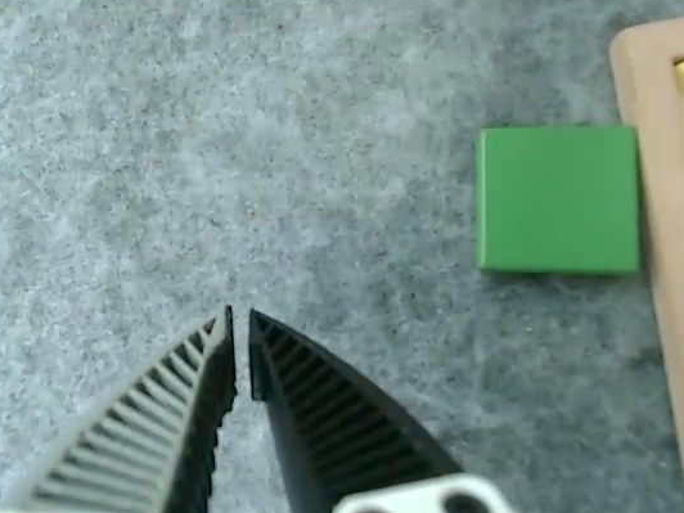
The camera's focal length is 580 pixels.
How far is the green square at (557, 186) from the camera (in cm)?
13.3
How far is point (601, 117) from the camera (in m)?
0.138
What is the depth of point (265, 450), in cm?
14.6
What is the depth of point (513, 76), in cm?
14.3
